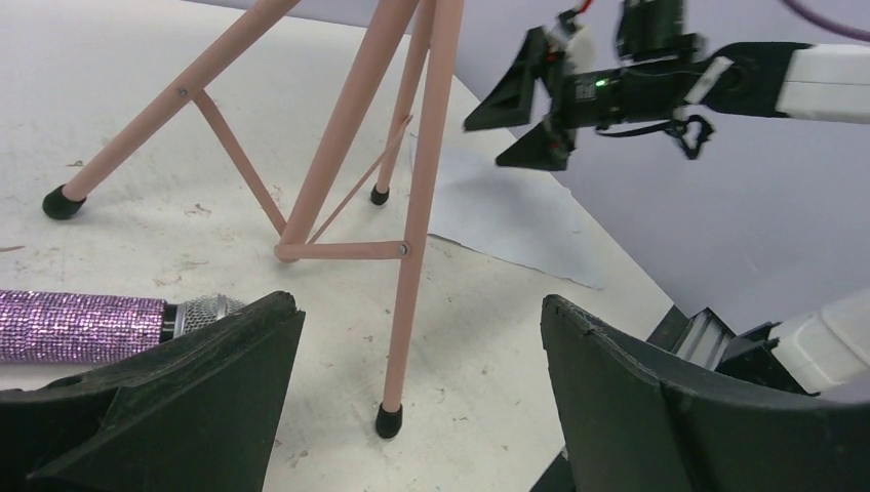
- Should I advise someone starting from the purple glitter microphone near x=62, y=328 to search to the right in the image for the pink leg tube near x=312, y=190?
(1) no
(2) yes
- (2) yes
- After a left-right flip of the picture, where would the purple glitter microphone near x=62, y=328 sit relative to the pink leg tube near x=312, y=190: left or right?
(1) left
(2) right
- (2) right
